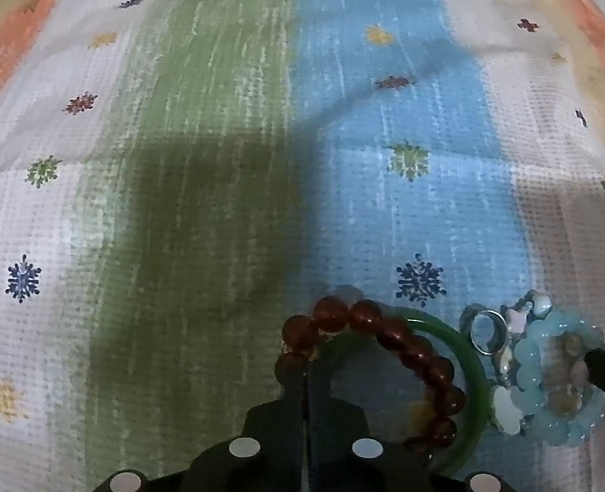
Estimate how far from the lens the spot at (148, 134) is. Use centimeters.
about 18.0 centimetres

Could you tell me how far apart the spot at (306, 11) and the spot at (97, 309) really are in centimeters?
about 22.7 centimetres

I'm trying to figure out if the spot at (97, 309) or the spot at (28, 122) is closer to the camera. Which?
the spot at (97, 309)

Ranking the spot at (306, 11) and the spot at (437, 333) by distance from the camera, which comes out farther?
the spot at (306, 11)

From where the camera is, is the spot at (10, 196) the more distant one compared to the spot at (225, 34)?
no

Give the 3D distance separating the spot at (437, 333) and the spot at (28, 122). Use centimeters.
about 26.1 centimetres

